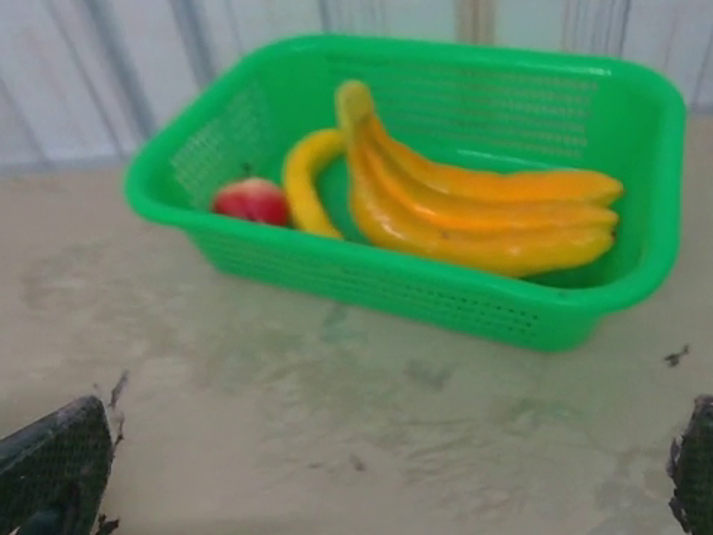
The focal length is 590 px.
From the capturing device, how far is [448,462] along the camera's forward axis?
1.157ft

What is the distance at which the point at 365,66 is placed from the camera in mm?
537

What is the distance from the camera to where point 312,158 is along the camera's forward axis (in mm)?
523

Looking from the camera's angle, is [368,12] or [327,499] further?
[368,12]

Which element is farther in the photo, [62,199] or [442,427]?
[62,199]

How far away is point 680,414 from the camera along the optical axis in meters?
0.350

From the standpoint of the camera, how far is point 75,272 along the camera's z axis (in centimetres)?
51.2

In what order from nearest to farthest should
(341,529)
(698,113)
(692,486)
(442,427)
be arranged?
(692,486)
(341,529)
(442,427)
(698,113)

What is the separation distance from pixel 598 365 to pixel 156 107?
1.615ft

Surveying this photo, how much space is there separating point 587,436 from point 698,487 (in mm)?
286

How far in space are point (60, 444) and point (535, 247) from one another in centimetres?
34.0

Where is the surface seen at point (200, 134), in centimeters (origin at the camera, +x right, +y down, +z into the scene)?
(-12.6, -10.8, 48.1)

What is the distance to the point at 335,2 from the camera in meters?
0.531

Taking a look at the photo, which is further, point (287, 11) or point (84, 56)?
point (84, 56)

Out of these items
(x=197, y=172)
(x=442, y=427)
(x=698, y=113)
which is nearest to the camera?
(x=442, y=427)

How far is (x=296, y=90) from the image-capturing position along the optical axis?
22.10 inches

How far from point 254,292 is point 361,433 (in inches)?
5.91

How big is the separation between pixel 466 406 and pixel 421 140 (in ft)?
0.920

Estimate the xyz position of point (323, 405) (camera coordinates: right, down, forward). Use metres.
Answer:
(-0.021, 0.089, 0.391)

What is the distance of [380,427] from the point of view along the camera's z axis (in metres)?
0.374

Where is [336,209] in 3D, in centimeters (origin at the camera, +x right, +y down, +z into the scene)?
(-1.6, -5.0, 51.4)

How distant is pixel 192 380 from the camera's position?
16.50 inches

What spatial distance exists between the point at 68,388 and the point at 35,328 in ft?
0.246
